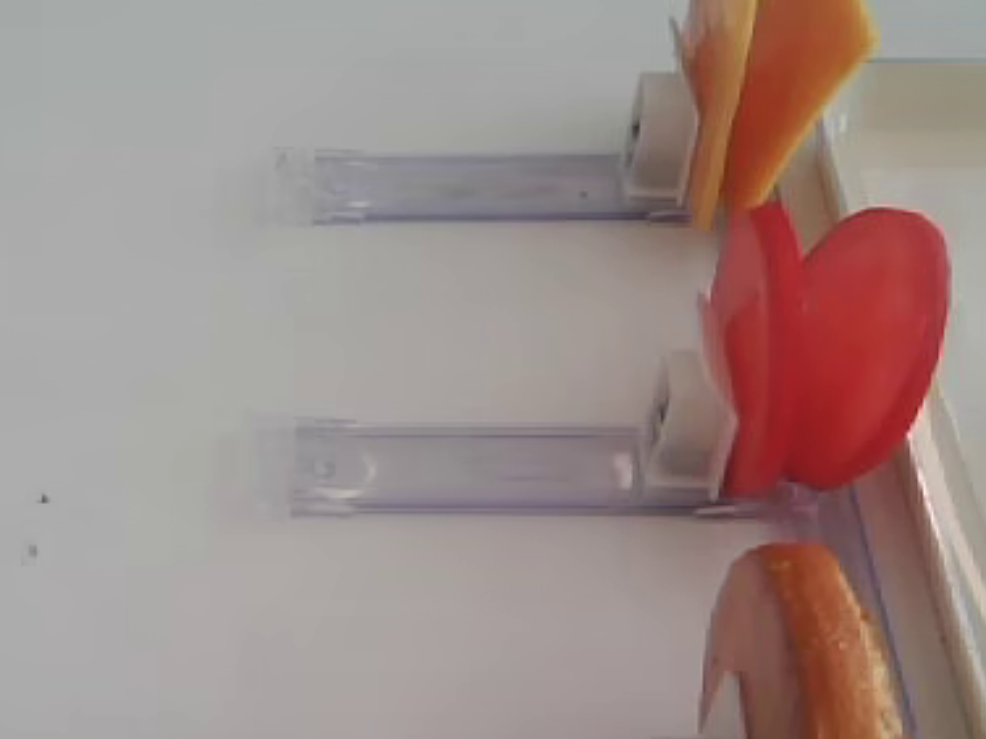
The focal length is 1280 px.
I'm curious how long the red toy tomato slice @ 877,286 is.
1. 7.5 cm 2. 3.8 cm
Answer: 1
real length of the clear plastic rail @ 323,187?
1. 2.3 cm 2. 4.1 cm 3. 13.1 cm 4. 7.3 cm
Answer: 3
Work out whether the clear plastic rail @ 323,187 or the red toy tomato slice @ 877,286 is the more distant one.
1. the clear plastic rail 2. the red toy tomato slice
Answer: 1
